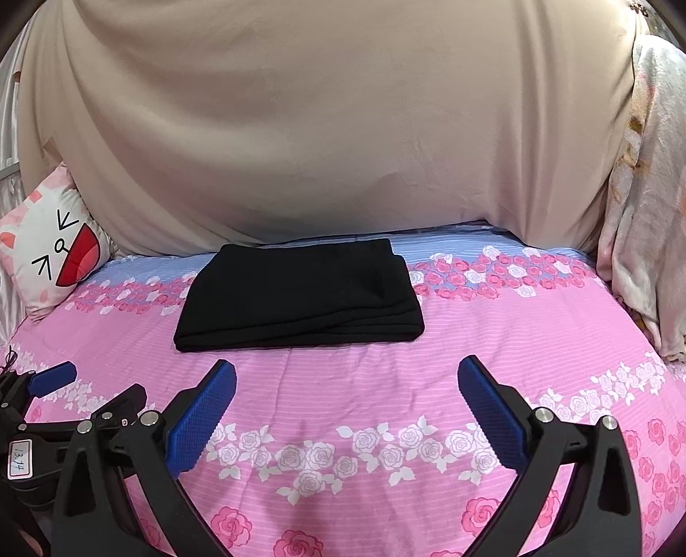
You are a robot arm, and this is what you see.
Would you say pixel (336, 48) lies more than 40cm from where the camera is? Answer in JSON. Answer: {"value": false}
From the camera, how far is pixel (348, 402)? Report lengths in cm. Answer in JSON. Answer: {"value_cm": 23.9}
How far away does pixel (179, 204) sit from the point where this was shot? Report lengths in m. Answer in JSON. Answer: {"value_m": 0.448}
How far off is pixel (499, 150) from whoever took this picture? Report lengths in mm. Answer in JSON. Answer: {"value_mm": 352}
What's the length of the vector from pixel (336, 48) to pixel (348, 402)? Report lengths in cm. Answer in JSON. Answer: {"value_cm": 41.7}
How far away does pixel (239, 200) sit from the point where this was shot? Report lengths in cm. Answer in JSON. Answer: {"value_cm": 41.9}
